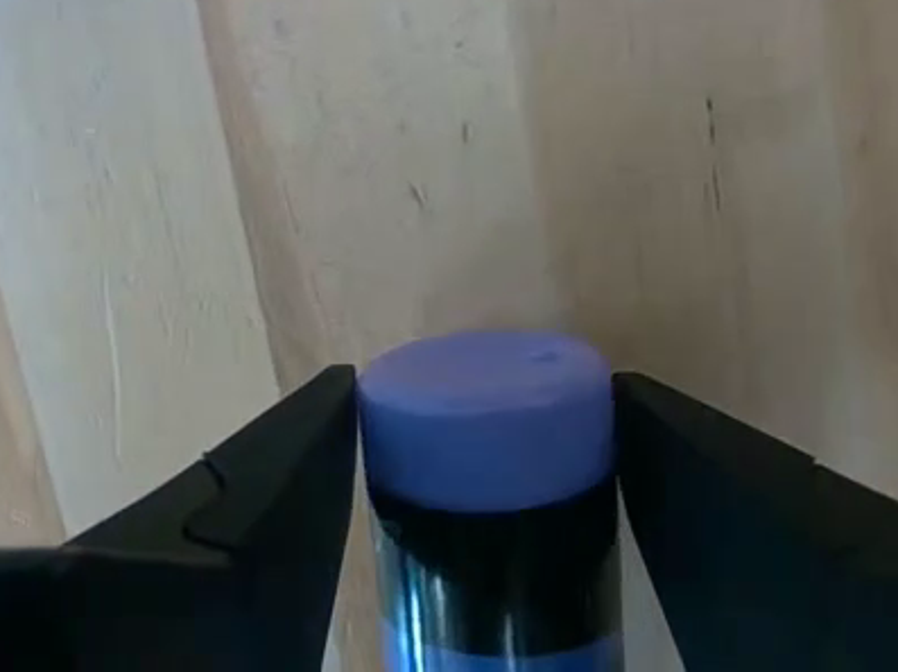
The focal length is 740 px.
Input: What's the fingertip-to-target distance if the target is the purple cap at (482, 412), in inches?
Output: Around 1 inch to the purple cap at (482, 412).
